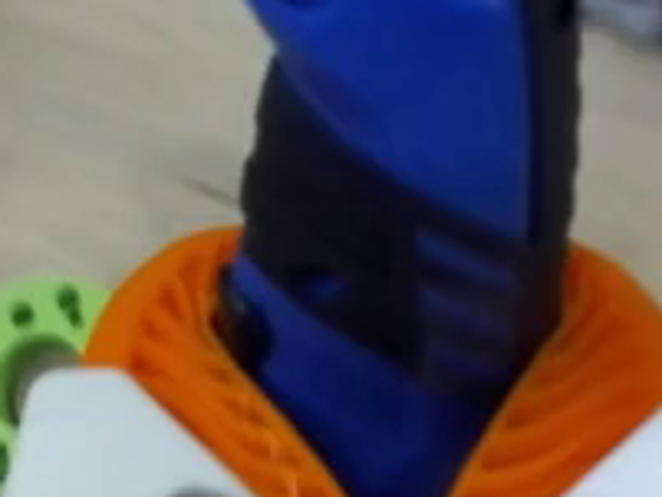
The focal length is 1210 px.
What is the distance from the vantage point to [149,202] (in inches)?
20.19

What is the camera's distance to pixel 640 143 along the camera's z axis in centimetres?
49.1

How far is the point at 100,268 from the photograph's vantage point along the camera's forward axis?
50.5 centimetres

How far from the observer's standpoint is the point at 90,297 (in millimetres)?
481

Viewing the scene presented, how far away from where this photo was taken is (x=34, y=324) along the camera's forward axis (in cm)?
47.9

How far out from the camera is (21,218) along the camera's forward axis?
1.699 ft

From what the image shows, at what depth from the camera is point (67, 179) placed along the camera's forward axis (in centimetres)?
52.2

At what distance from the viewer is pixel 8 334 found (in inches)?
18.82
